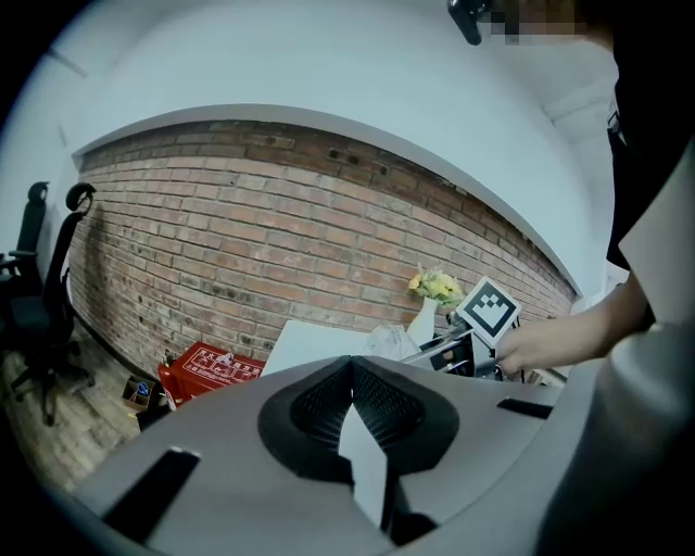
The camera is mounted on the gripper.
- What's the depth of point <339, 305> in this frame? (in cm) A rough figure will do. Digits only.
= 60
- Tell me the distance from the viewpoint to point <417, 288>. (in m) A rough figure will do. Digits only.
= 0.59
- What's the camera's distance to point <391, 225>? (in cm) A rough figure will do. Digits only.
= 58
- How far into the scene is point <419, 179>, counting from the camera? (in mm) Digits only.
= 567
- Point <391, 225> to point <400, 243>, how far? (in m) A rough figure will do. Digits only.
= 0.08
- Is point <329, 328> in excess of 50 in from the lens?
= no
